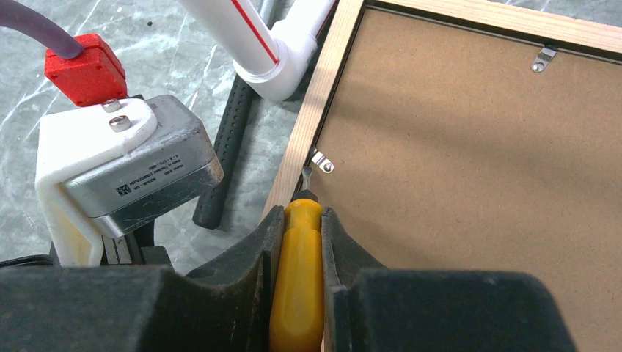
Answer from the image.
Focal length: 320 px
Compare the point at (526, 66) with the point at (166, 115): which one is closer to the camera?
The point at (166, 115).
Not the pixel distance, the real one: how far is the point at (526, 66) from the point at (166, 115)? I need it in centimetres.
Approx. 20.5 centimetres.
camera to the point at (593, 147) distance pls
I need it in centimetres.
Approx. 18.3 centimetres.
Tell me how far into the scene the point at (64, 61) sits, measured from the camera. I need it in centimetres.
Approx. 9.9 centimetres.
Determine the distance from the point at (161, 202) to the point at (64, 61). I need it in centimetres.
Approx. 5.4 centimetres.
